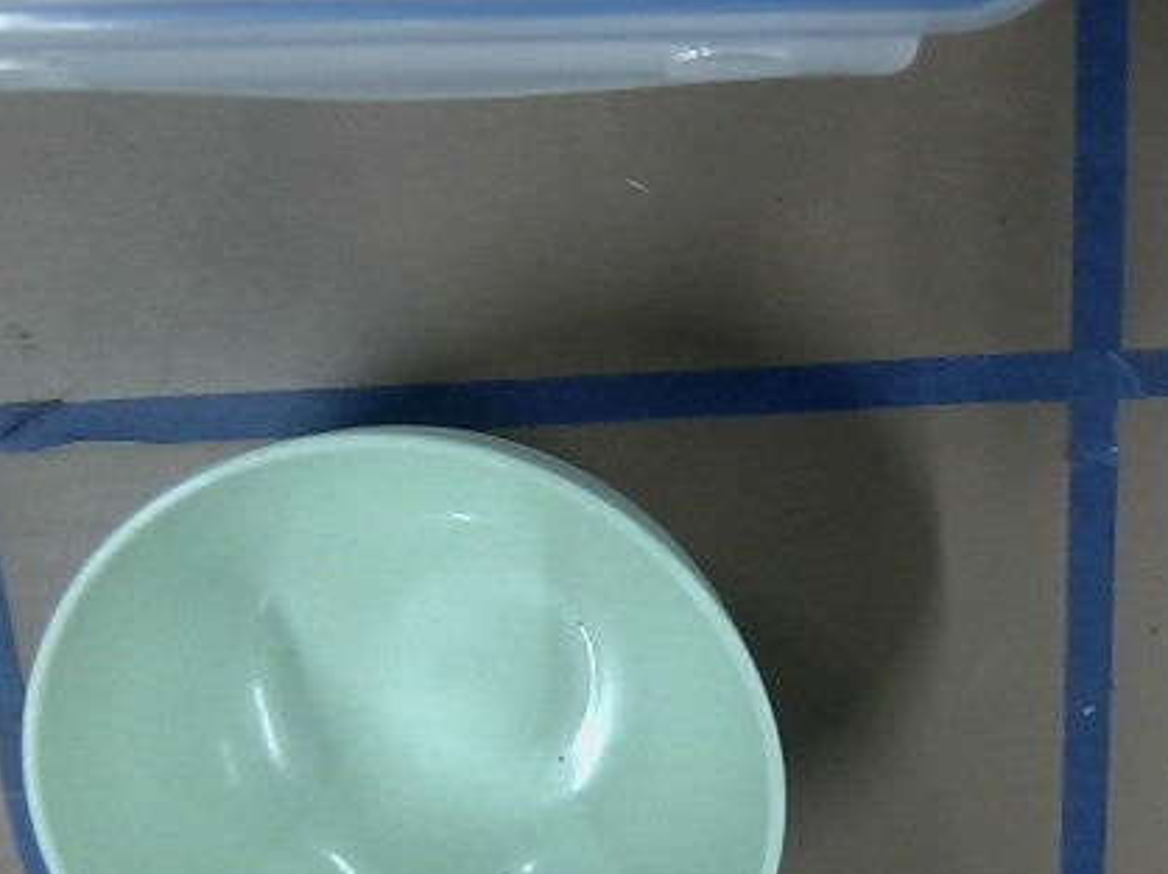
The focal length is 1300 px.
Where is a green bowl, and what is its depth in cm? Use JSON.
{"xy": [384, 668], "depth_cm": 28.0}
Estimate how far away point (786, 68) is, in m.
0.182
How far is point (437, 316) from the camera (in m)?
0.261
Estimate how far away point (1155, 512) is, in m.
0.268
